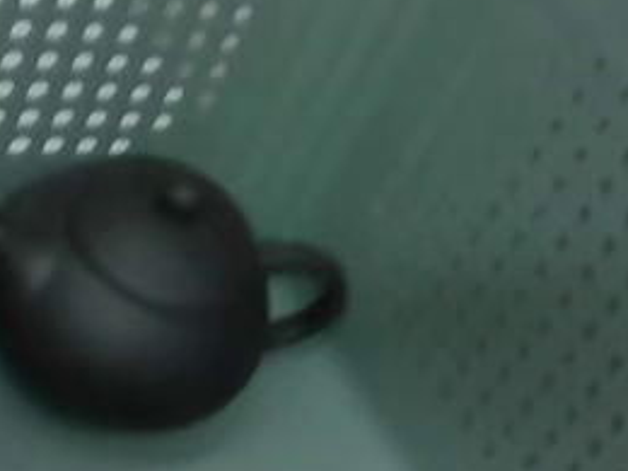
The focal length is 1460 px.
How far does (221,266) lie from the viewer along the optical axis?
0.378m

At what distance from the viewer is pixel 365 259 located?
1.397 feet

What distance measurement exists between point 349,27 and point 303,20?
0.51 inches

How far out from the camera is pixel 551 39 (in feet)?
1.178

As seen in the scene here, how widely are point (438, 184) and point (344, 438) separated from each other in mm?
79

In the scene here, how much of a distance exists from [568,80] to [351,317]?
0.111 m

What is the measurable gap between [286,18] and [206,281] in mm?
80

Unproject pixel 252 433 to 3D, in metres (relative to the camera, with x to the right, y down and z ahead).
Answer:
(-0.017, 0.055, 0.408)

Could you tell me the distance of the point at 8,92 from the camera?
389 mm

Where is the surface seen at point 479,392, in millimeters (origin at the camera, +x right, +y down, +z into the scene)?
(44, 42, 396)

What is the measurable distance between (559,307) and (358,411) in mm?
83

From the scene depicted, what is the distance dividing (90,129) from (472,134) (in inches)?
4.23

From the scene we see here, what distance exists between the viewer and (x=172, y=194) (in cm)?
38.0

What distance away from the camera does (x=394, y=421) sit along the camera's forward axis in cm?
42.2

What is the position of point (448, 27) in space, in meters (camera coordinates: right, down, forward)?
(0.035, -0.055, 0.386)

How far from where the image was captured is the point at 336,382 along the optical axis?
1.416 ft

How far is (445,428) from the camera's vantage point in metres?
0.408

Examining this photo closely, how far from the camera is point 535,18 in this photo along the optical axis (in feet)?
1.189
